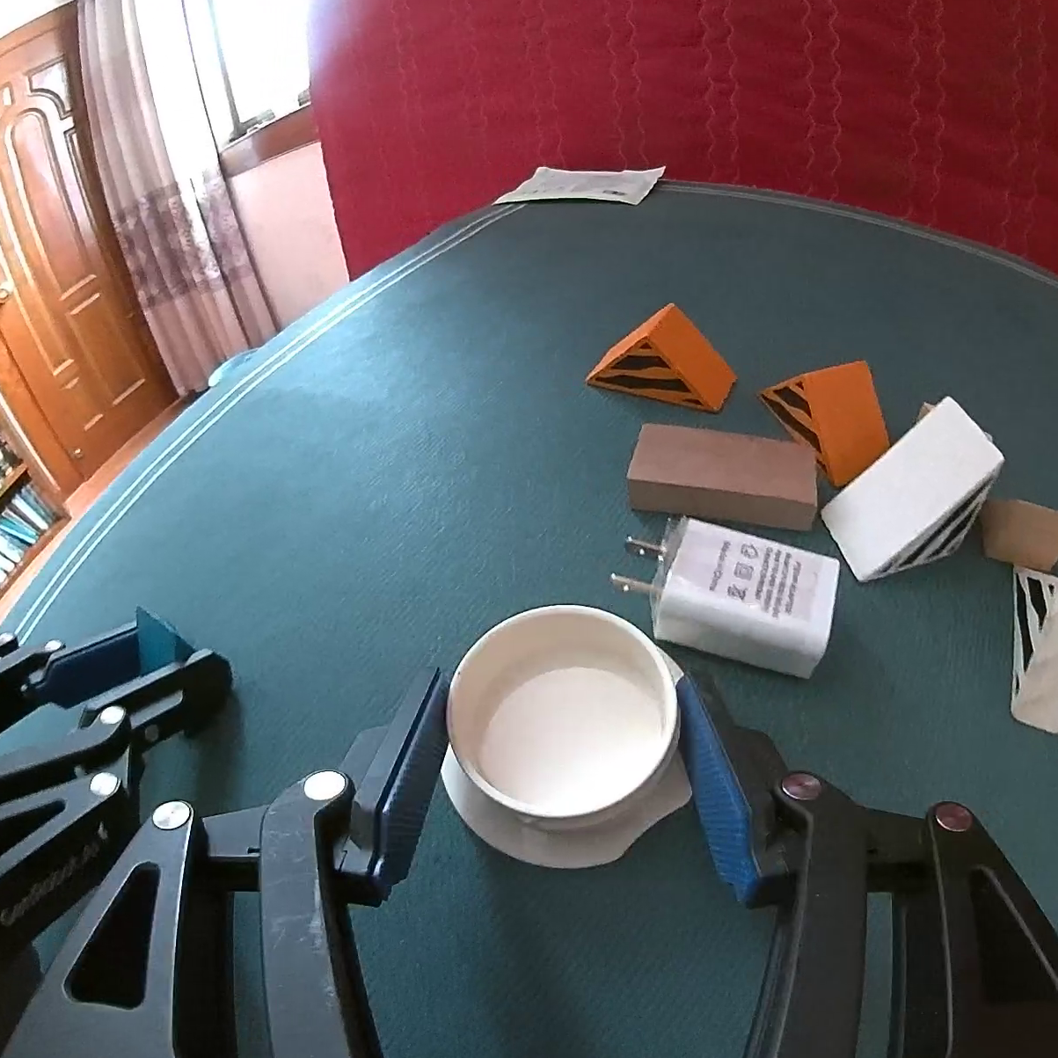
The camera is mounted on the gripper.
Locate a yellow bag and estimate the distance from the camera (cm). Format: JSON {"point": null, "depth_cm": null}
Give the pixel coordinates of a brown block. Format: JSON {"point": [722, 477]}
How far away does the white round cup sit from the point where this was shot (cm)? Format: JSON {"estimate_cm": 11.7}
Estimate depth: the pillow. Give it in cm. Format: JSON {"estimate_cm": null}
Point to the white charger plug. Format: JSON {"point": [745, 597]}
